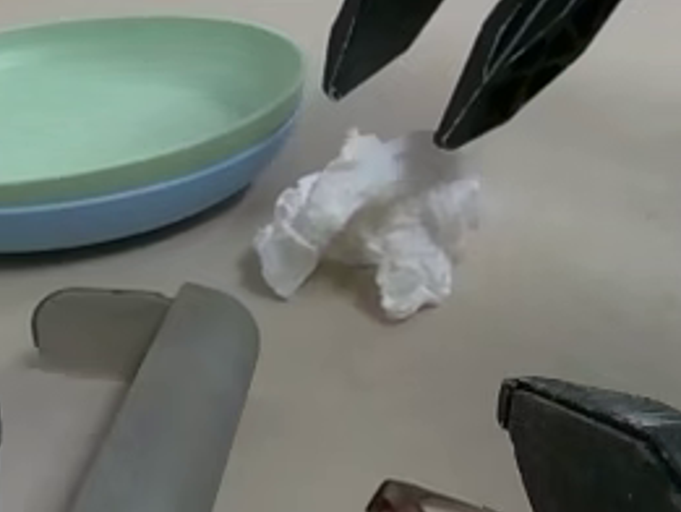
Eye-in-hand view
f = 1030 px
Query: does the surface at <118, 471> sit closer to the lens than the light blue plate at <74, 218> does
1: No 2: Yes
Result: 2
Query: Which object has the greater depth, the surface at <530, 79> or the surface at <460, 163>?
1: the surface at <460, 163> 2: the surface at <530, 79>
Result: 1
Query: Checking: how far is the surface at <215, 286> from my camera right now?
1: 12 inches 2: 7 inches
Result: 1
